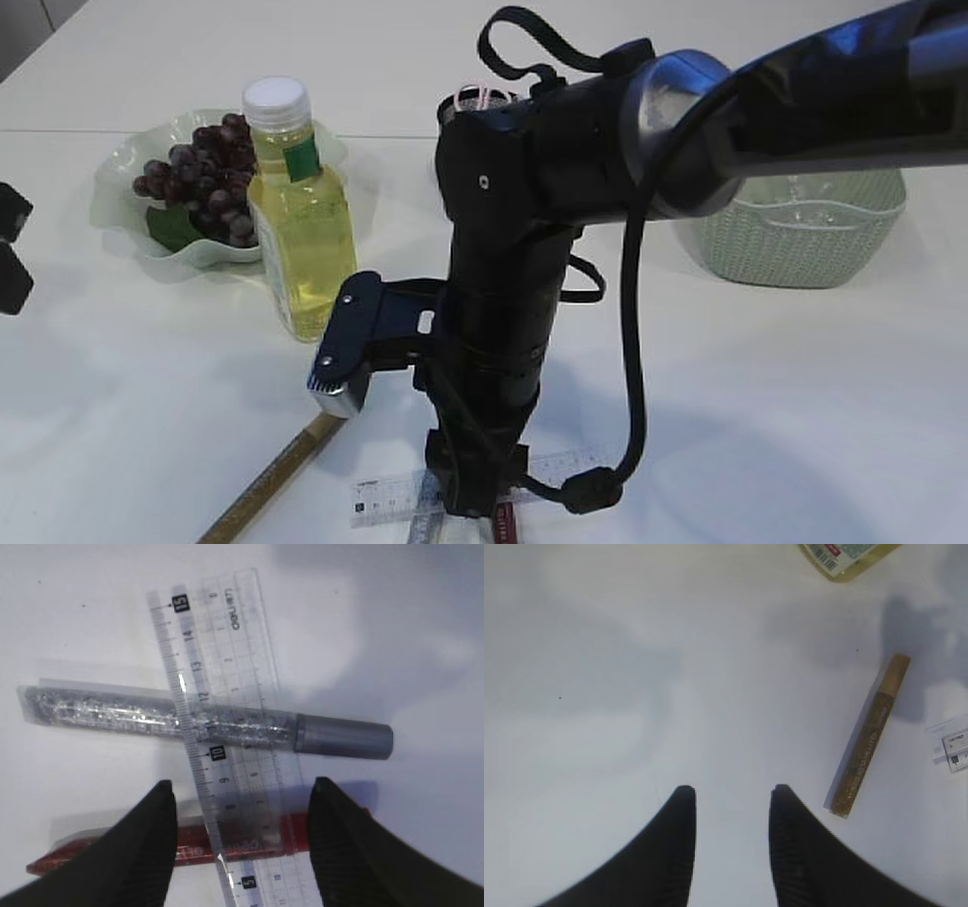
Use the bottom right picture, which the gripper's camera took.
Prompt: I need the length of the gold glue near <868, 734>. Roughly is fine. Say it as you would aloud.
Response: Thirteen centimetres

